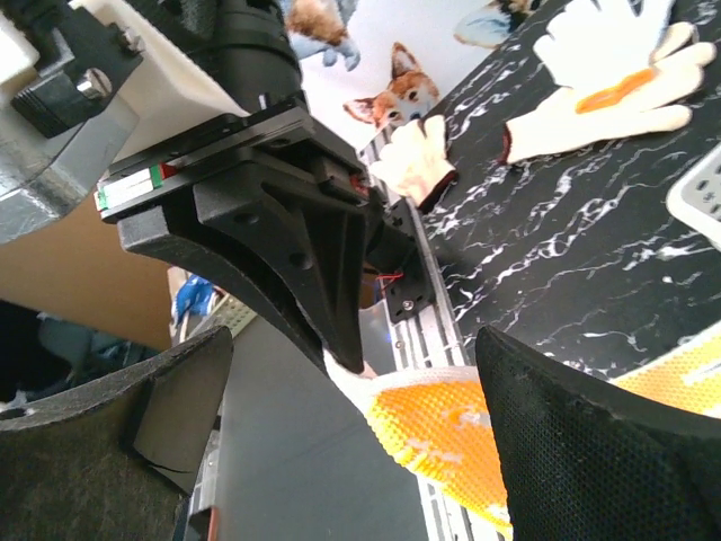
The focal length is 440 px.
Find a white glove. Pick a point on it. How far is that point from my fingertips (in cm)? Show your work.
Where the fingertips would meet: pixel (353, 333), depth ≈ 14.9 cm
White glove: pixel (414, 168), depth ≈ 68.4 cm
Forward = object depth − fingertip depth = 68.4 − 14.9 = 53.5 cm
Right of the fingertips ≈ 8.4 cm
Down from the fingertips ≈ -18.5 cm
Straight-line distance = √(forward² + right² + down²) = √(53.5² + 8.4² + (-18.5)²) = 57.2 cm
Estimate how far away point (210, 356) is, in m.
0.12
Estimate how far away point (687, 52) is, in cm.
42.7
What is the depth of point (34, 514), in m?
0.06
